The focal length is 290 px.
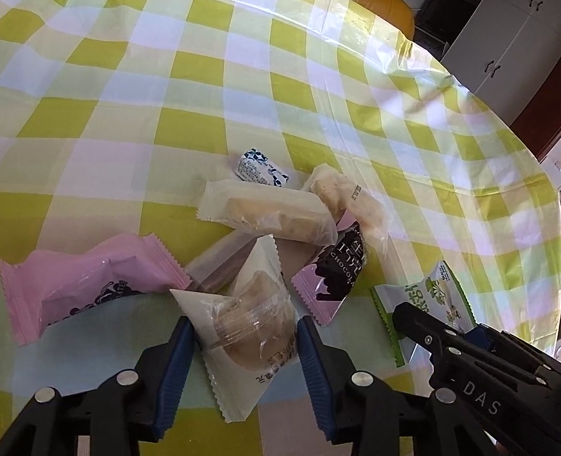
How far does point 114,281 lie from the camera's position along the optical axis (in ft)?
0.336

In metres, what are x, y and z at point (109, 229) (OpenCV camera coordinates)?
(-0.090, -0.001, 0.132)

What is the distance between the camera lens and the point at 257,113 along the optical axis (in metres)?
0.264

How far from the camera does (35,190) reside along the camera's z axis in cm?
12.2

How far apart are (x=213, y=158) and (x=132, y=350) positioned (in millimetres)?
143

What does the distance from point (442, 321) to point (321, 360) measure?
11.5cm

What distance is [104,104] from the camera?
0.612ft

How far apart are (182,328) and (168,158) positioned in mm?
126

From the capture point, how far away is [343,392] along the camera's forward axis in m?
0.073

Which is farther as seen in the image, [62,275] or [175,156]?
[175,156]

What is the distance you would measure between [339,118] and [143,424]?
0.353 meters

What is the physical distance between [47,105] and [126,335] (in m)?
0.201

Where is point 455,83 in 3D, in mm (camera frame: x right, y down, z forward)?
(363, -299, 448)

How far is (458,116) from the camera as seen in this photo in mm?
440

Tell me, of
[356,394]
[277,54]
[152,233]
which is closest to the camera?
[356,394]

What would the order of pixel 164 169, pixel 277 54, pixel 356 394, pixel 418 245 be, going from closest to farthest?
pixel 356 394, pixel 164 169, pixel 418 245, pixel 277 54

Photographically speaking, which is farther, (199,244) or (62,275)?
(199,244)

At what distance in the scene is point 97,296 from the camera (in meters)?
0.095

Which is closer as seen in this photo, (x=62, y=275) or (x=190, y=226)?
(x=62, y=275)

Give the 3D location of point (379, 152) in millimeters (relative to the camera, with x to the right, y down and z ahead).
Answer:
(125, -95, 334)

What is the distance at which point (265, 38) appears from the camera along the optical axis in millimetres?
322

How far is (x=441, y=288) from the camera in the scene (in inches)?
6.69

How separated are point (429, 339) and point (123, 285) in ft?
0.521
